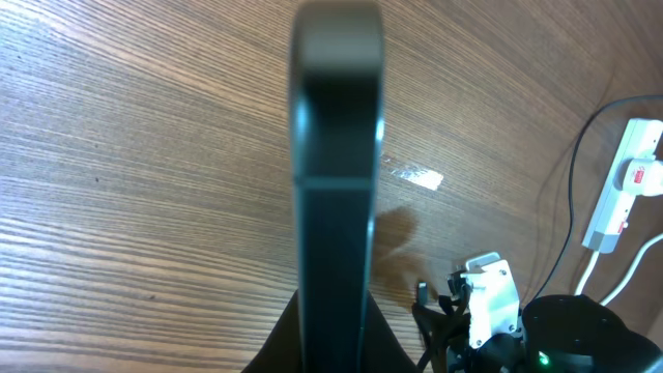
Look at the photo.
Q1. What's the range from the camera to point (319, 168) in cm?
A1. 4.7 cm.

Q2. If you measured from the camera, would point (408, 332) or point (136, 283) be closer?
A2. Point (136, 283).

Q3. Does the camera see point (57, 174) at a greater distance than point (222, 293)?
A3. Nope.

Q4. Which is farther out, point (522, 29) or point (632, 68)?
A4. Point (632, 68).

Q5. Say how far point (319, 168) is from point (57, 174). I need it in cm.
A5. 26.1 cm.

